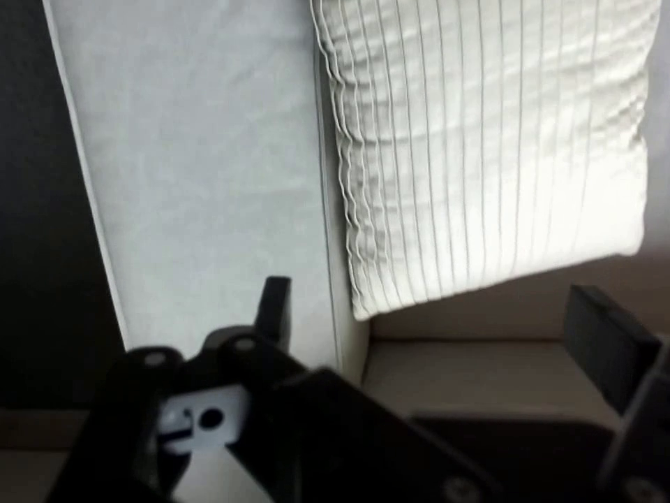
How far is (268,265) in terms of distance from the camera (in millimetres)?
482

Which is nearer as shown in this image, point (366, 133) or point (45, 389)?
point (366, 133)

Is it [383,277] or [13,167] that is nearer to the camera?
[383,277]

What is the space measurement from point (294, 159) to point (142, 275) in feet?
0.609

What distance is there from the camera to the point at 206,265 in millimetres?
480

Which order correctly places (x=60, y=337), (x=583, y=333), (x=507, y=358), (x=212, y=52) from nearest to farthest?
(x=583, y=333) → (x=212, y=52) → (x=507, y=358) → (x=60, y=337)

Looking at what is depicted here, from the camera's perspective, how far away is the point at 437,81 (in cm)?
40.1

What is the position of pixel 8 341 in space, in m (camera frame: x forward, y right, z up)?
(1.080, -0.699, -0.192)

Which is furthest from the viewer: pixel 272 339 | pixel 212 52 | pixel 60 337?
pixel 60 337

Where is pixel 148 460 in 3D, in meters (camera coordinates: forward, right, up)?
(0.083, -0.031, -0.034)

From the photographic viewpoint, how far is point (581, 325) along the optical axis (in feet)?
0.498

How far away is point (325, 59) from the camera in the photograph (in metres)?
0.413

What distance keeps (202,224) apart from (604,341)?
14.93 inches

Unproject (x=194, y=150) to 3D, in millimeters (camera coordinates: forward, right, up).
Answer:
(434, -120, 86)

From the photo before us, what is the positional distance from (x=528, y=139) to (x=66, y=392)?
3.702ft

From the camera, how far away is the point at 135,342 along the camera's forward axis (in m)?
0.516

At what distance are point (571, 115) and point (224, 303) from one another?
34.6 centimetres

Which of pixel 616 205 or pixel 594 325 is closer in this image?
pixel 594 325

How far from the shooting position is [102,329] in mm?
1062

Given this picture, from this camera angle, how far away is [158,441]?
9.4cm

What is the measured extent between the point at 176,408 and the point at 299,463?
29mm

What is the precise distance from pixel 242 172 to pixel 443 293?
218 millimetres

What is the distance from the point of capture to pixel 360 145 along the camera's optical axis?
1.419 feet
